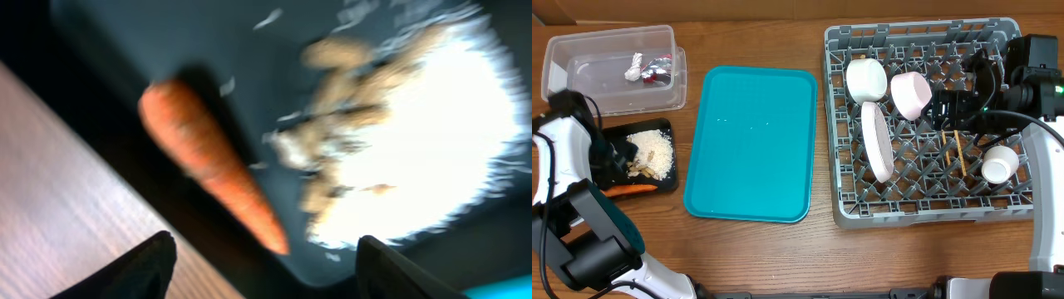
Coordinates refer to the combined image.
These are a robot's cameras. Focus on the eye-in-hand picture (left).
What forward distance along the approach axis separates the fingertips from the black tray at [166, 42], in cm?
Something like 8.0 cm.
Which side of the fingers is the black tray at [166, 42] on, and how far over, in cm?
5.2 cm to the left, more or less.
